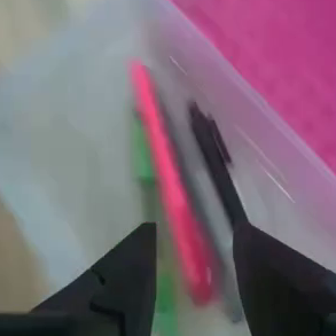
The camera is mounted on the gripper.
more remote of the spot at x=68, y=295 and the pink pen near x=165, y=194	pink pen near x=165, y=194
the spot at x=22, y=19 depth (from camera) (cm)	23.8
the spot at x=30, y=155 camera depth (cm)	21.4
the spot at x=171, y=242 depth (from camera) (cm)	20.1
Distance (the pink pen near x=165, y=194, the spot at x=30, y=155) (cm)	8.2
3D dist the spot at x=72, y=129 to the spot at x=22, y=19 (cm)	8.5
